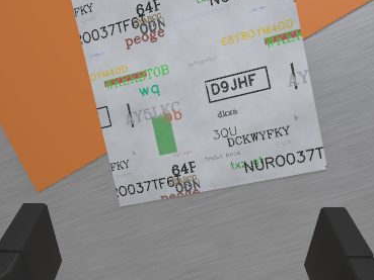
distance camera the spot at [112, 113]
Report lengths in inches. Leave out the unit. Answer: 13.7
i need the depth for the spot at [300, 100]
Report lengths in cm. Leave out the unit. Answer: 31.9
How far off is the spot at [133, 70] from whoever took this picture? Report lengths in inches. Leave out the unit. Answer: 13.5
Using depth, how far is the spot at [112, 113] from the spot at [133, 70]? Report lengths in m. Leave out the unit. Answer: 0.049
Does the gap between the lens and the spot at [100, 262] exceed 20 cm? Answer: Yes.
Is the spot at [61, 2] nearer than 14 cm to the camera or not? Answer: No.
